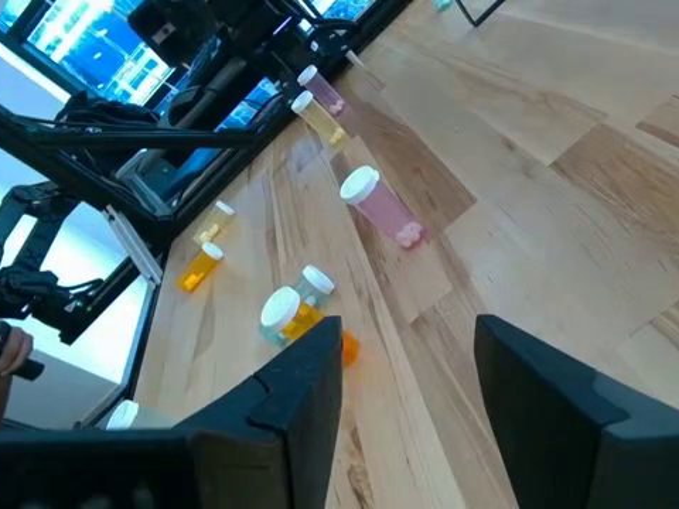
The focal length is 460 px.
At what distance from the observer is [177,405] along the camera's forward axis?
426 millimetres

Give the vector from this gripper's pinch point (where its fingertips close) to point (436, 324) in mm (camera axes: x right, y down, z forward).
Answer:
(37, 21, 151)

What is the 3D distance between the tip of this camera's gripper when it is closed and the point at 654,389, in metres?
0.118

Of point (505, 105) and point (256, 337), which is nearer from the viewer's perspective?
point (505, 105)

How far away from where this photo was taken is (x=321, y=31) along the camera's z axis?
67.5 centimetres

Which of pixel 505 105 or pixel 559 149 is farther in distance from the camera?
pixel 505 105

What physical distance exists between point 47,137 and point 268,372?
720 millimetres

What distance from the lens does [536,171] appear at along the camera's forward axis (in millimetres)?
271

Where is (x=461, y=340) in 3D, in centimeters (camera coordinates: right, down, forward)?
(6.6, 4.6, 23.9)

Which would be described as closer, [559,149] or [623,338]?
[623,338]

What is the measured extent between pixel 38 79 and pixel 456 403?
2.983 metres

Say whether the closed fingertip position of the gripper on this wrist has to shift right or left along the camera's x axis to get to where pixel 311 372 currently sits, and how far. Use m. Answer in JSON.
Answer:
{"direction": "left", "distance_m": 0.023}

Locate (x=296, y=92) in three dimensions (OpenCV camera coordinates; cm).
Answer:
(-6.1, -23.3, 66.3)

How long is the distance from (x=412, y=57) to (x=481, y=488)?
0.462m

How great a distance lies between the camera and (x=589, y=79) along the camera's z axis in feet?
0.932

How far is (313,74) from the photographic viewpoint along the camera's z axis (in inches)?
21.63

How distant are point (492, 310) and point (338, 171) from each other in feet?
0.905

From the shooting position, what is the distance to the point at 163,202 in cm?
79.6

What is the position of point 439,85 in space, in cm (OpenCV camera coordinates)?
(9.5, -16.0, 42.7)

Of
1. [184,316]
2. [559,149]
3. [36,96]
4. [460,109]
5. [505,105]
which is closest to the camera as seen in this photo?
[559,149]

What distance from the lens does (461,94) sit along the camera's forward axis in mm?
388

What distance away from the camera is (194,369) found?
44.2 cm

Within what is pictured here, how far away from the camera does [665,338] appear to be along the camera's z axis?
0.556 feet

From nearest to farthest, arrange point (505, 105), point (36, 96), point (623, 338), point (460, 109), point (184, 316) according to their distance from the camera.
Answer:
point (623, 338), point (505, 105), point (460, 109), point (184, 316), point (36, 96)

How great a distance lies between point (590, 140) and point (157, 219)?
66.5cm

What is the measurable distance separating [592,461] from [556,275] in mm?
180

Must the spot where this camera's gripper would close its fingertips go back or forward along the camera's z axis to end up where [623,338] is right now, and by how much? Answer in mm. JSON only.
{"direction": "forward", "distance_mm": 73}
